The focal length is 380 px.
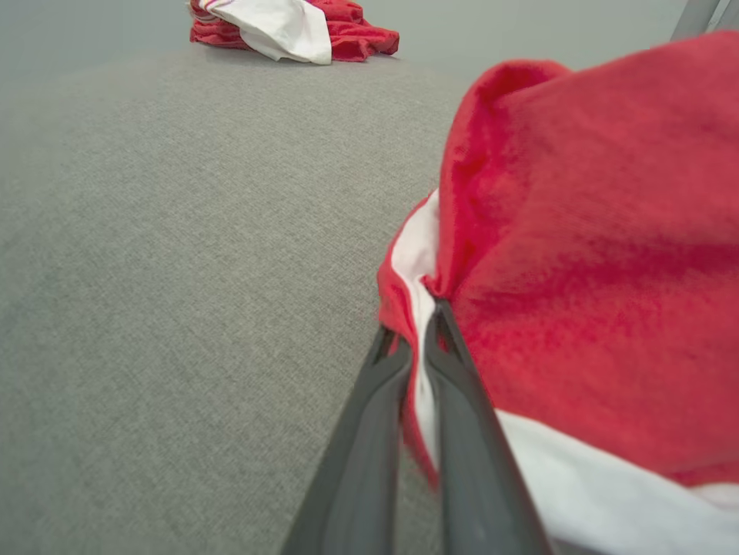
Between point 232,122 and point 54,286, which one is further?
point 232,122

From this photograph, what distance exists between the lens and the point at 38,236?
22.5 cm

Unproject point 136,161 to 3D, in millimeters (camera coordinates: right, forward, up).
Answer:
(-154, 263, 77)

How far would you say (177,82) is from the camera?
0.35 m

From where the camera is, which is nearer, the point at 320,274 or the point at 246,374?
the point at 246,374

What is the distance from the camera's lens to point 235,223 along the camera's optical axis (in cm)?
21.7

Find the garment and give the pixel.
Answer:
(642, 254)

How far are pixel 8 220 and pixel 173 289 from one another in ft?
0.44

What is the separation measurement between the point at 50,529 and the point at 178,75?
0.37 metres

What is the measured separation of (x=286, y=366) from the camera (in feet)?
0.53

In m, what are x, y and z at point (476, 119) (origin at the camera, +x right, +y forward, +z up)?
(0.039, 0.135, 0.058)

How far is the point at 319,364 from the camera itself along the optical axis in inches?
6.28

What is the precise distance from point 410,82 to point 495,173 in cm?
27.6

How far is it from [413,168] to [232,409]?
0.582ft

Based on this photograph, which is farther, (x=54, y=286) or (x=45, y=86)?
(x=45, y=86)

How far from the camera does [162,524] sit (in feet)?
0.43

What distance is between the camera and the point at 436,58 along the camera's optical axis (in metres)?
0.72

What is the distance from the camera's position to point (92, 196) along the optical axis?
0.24 meters
